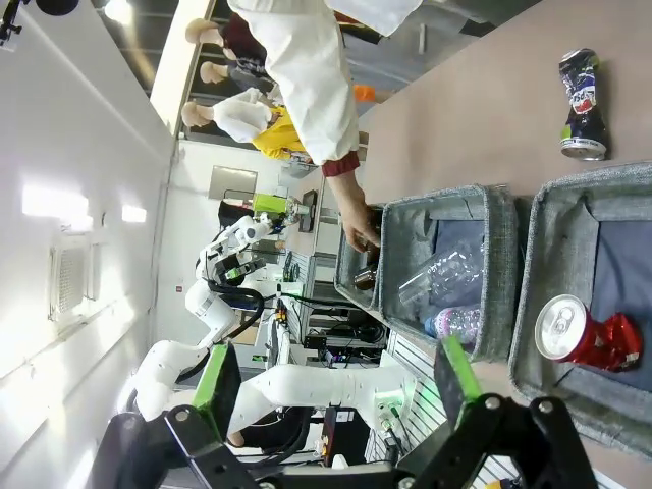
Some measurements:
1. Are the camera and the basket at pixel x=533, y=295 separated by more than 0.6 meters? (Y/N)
N
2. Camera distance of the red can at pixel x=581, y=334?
That's 0.22 meters.
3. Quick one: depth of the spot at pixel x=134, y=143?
The camera is 3.58 meters from the spot at pixel x=134, y=143.
